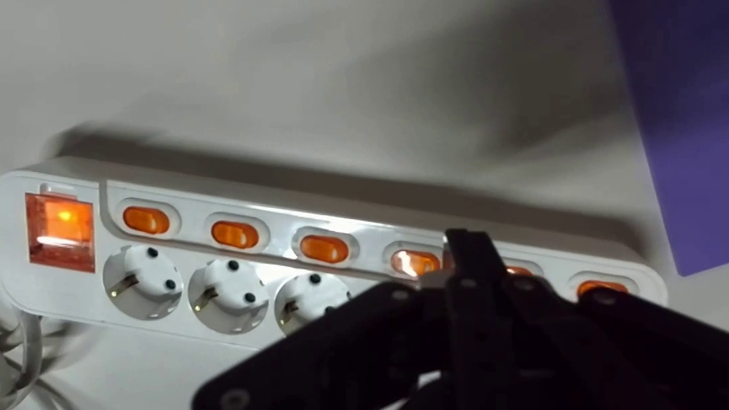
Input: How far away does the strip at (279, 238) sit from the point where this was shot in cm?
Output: 22.7 cm from the camera.
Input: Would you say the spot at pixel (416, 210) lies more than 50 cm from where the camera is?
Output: No.
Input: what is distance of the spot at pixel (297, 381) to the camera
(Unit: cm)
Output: Somewhere near 9.1 cm.
